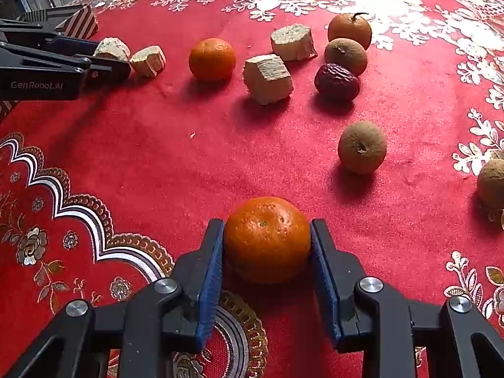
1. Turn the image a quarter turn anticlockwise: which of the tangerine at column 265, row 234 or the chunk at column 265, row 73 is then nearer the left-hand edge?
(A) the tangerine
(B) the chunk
(B)
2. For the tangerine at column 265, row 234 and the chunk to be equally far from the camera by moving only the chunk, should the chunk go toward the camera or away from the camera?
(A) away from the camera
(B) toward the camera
(B)
